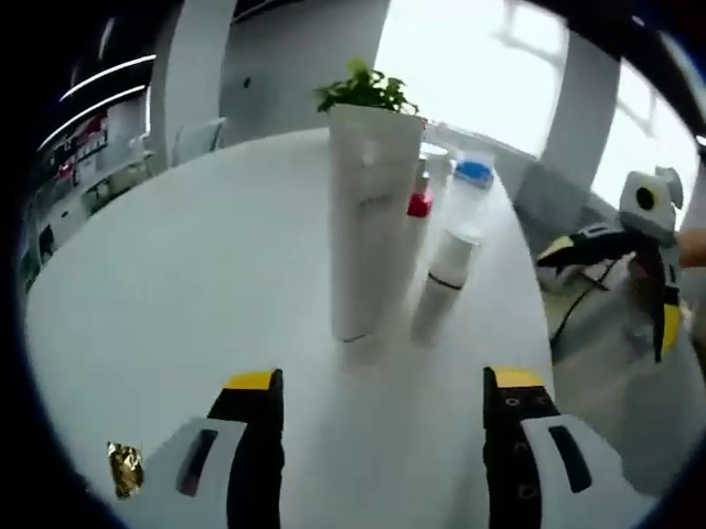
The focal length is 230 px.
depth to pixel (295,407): 15.5 cm
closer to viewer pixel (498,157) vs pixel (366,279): pixel (366,279)
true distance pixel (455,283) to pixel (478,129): 215.5 cm
